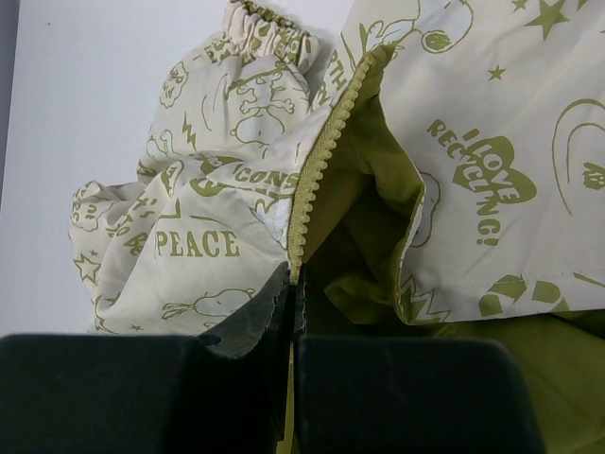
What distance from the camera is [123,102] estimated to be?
1.142ft

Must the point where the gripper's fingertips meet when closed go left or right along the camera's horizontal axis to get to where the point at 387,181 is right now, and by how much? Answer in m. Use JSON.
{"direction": "right", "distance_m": 0.036}

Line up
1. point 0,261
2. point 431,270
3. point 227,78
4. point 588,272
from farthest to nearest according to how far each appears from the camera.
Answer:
point 0,261 → point 227,78 → point 431,270 → point 588,272

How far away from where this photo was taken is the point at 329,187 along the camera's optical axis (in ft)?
0.484

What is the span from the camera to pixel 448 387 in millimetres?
31

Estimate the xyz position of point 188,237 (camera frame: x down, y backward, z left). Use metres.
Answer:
(0.006, -0.180, 0.059)

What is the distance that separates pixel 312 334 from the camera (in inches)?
3.06

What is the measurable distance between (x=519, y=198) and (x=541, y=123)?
0.030m

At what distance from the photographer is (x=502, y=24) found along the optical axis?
0.147 metres

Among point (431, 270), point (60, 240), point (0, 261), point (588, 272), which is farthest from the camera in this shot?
point (0, 261)

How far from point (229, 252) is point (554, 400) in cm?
13.7

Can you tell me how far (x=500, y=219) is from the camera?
14.7 cm

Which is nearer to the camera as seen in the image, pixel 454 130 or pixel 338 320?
pixel 338 320

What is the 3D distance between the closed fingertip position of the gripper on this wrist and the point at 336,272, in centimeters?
3.3

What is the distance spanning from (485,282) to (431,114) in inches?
2.98

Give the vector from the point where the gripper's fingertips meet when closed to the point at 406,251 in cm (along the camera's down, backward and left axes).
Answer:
(-0.7, -1.2, -4.7)

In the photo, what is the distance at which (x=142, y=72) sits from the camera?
332 millimetres

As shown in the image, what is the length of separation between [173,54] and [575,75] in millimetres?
286

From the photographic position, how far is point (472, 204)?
153 millimetres

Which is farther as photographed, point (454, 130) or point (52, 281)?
point (52, 281)

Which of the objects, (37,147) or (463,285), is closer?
(463,285)

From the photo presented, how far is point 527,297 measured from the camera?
0.136 meters

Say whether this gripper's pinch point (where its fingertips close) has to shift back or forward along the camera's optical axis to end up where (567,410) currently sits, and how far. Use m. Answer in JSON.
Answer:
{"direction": "back", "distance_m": 0.027}

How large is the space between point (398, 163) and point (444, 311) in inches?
2.48

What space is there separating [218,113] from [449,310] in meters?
0.172

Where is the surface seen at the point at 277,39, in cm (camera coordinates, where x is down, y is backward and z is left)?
(-11.6, -23.2, 2.0)

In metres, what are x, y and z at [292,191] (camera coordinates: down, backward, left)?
(-0.012, -0.133, 0.006)
